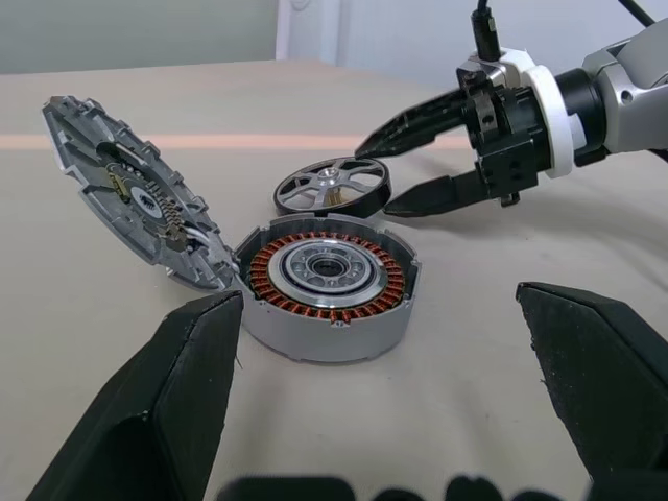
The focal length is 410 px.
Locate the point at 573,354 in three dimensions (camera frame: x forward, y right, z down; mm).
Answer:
(80, 47, 20)

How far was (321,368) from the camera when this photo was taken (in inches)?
6.30

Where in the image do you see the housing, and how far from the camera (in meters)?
(329, 282), 0.171 meters

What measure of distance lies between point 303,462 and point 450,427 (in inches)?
2.07

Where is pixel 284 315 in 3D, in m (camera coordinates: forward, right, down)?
(0.150, -0.018, 0.023)

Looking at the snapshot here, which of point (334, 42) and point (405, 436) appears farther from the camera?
point (334, 42)

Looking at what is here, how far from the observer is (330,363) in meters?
0.163

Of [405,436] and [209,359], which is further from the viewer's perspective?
[405,436]

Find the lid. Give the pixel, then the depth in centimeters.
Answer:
(125,193), 12.9 centimeters

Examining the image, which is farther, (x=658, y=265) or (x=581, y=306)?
(x=658, y=265)

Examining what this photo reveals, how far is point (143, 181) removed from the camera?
0.492ft

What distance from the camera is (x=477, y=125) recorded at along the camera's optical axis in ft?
0.770

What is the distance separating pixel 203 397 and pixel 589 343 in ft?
0.237

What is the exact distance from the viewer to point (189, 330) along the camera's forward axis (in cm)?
7.5

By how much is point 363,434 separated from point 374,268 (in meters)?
0.071

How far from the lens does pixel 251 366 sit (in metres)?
0.157

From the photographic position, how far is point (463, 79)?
0.234 metres

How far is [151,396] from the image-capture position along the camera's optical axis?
0.060 meters

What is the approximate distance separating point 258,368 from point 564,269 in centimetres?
18.1
